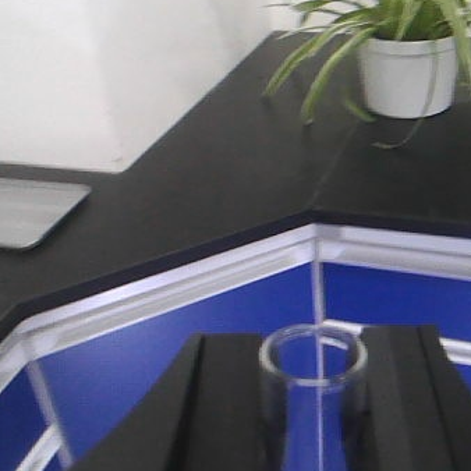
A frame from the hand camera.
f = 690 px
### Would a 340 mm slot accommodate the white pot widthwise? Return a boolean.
True

